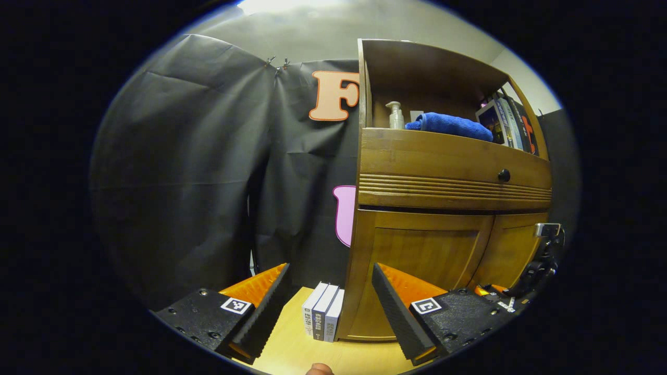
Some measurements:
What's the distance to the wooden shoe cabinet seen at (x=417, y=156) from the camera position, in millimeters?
247mm
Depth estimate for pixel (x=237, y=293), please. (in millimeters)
78mm
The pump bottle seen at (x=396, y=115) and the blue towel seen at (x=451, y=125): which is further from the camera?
The pump bottle
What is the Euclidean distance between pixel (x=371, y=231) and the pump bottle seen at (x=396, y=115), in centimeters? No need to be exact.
41cm
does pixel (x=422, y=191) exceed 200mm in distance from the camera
Yes
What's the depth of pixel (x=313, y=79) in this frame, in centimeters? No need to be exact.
62cm
